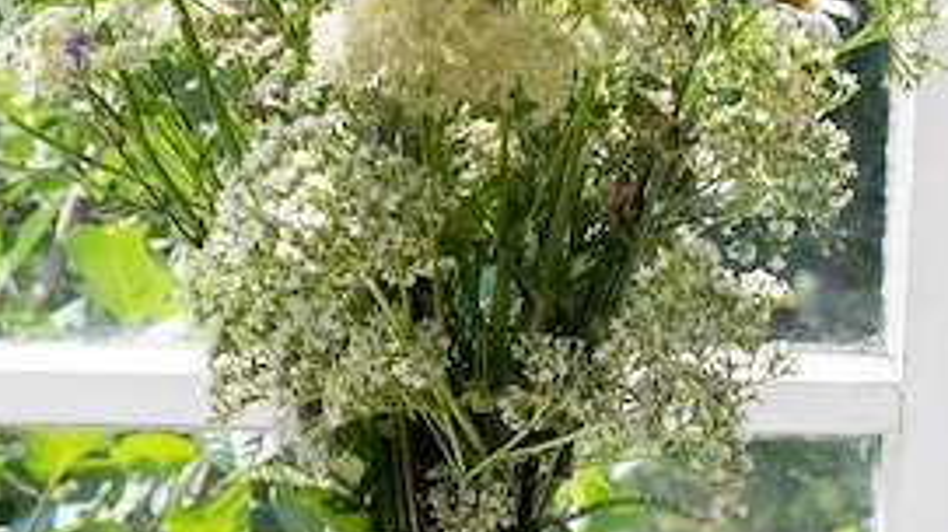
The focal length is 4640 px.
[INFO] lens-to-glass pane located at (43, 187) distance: 6.7 feet
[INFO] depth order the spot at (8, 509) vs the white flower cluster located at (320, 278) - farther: the spot at (8, 509)
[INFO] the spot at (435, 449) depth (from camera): 5.7 feet
